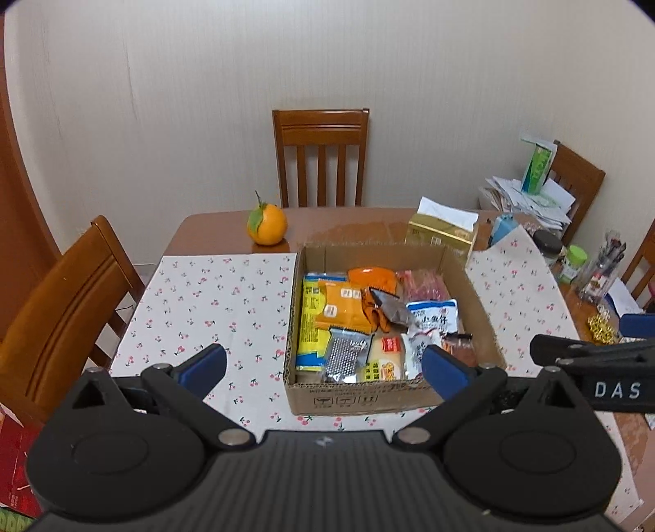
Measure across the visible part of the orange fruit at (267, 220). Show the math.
Real size ≈ 8.0 cm
Opposite edges: (261, 244), (272, 204)
Size in pixels = √((272 − 261)² + (244 − 204)²) = 41 px
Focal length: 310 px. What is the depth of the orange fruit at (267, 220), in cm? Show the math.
Distance from the camera = focal length × real size ÷ size in pixels = 310 × 8.0 ÷ 41 = 60.5 cm
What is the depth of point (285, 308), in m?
0.472
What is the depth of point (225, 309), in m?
0.469
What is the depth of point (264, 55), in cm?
96.0
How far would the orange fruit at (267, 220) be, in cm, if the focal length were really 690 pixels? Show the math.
Distance from the camera = focal length × real size ÷ size in pixels = 690 × 8.0 ÷ 41 = 134.6 cm
